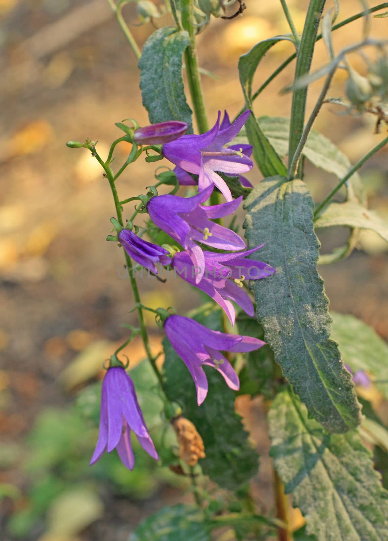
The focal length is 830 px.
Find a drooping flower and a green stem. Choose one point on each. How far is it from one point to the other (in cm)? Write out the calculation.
Drooping flower: at (120, 419), depth ~ 24.0 cm
Green stem: at (130, 272), depth ~ 23.7 cm
Difference across the image ~ 4.3 cm
Depth difference = 24.0 - 23.7 = 0.3 cm
Total distance = sqrt(difference across the image**2 + depth difference**2) = sqrt(4.3**2 + 0.3**2) = 4.3 cm
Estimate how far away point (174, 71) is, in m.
0.23
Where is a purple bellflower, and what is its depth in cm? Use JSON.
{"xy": [224, 277], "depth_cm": 22.7}
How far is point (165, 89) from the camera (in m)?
0.23
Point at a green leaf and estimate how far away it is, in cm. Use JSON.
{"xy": [297, 302], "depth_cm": 21.7}
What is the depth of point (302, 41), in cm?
22.2
